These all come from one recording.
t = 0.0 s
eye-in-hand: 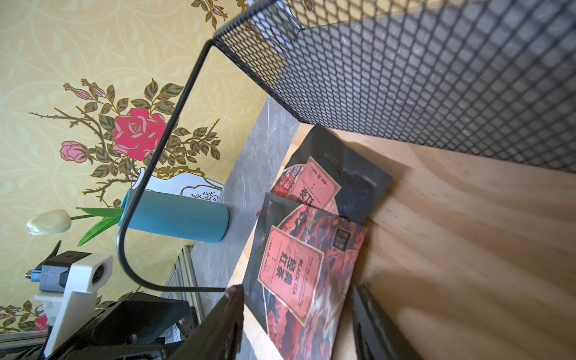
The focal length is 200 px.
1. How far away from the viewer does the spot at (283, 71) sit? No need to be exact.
12 cm
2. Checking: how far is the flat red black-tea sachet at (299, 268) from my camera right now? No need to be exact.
12 cm
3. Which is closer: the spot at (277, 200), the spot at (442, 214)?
The spot at (442, 214)
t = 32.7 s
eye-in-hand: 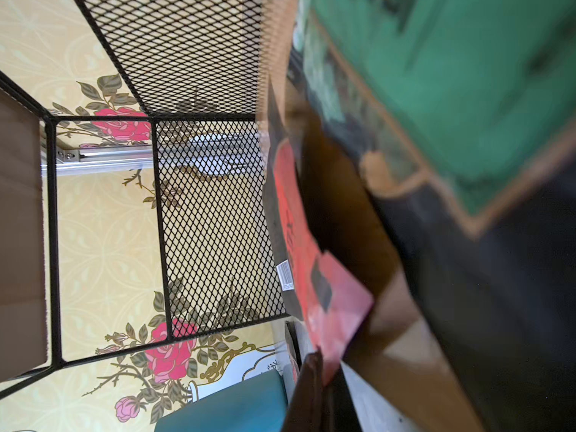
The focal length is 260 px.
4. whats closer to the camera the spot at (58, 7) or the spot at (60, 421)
The spot at (58, 7)
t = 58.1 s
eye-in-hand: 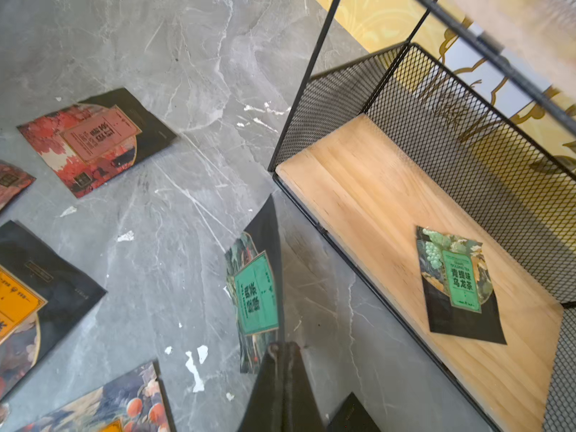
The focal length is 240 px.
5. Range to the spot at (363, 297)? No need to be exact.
21 cm
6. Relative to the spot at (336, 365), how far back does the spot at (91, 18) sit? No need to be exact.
8 cm
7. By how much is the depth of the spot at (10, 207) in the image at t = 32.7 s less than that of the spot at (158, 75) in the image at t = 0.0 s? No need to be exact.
32 cm
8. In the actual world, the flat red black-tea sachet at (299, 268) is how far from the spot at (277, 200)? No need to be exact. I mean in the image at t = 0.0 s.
5 cm
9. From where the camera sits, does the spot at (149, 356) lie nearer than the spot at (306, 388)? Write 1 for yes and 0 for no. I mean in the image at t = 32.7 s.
0
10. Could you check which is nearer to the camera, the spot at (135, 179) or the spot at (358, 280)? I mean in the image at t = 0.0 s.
The spot at (358, 280)
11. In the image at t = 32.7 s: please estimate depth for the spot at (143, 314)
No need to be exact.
63 cm
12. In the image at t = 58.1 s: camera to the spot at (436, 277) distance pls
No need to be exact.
23 cm
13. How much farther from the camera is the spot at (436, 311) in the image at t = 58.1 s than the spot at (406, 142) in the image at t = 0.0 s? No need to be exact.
11 cm
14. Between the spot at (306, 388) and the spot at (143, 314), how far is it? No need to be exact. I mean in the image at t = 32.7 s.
67 cm
